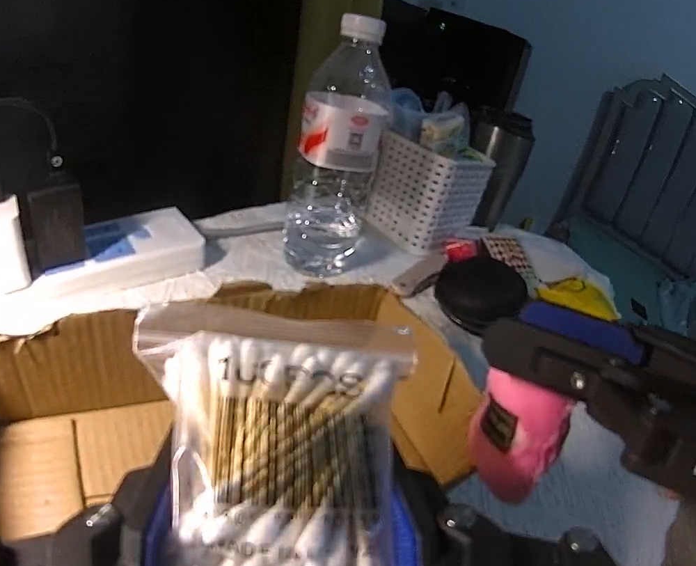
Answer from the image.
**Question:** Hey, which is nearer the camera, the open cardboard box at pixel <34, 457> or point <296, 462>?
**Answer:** point <296, 462>

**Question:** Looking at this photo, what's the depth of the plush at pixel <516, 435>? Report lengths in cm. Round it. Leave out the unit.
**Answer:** 14

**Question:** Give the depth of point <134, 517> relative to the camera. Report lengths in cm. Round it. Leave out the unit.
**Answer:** 7

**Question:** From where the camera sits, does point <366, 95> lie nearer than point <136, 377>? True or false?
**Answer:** False

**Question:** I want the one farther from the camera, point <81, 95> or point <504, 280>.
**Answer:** point <81, 95>

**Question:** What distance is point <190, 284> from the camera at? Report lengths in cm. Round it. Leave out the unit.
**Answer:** 33

